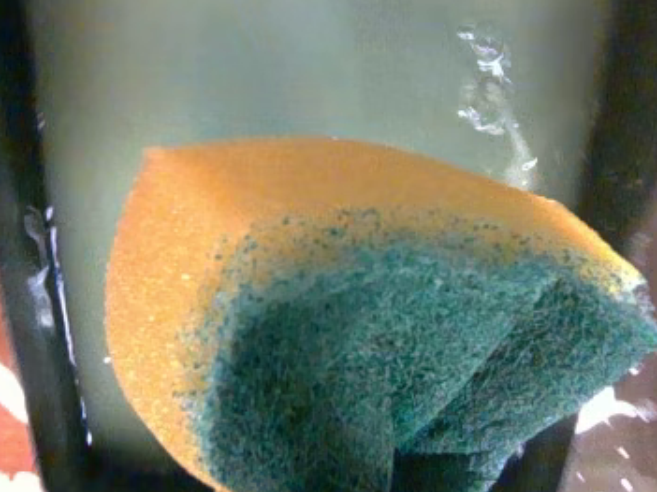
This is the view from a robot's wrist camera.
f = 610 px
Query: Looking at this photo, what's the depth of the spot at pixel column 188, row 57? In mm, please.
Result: 189 mm
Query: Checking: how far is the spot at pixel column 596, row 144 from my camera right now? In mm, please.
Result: 192 mm
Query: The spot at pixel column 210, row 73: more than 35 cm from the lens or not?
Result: No
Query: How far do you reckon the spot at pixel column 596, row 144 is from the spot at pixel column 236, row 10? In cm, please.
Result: 11.9 cm
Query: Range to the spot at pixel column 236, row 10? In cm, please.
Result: 18.4 cm
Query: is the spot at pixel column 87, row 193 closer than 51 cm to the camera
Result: Yes
